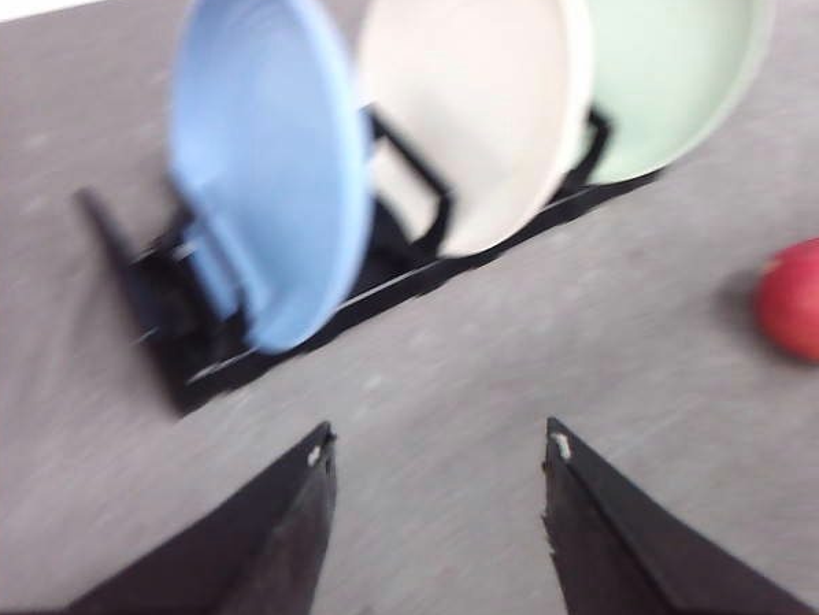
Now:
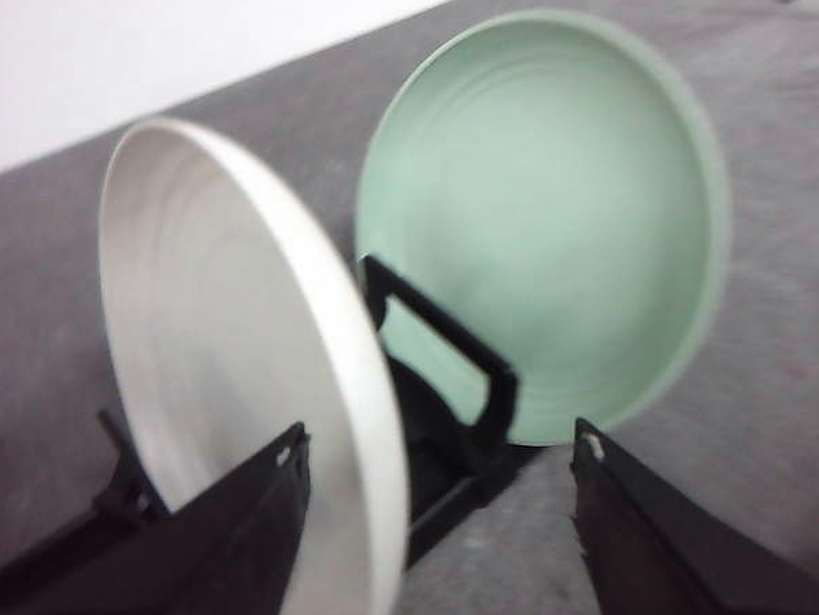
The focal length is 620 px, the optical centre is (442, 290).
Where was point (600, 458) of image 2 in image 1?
on the gripper
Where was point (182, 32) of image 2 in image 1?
out of view
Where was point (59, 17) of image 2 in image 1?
out of view
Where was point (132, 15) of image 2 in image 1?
out of view
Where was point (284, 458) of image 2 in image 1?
on the gripper
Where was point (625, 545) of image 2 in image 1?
on the gripper
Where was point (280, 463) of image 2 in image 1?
on the gripper
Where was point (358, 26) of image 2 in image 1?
out of view
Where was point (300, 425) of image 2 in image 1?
on the gripper
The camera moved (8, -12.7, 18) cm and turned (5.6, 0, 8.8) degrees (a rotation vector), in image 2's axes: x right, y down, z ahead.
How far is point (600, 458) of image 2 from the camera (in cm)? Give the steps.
In image 1: it moves with the camera, so can't triangulate
Estimated depth ≈ 10.7 cm
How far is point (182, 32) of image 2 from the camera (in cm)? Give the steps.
In image 1: out of view, so can't triangulate
Estimated depth ≈ 56.0 cm
